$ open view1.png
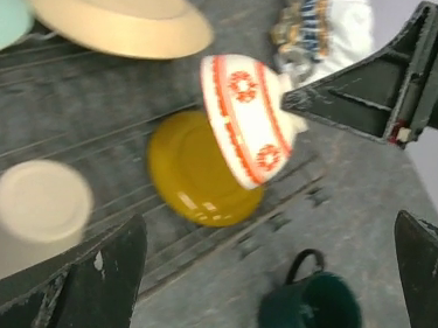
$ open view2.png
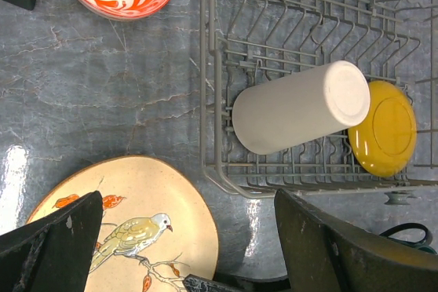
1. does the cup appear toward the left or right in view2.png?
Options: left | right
right
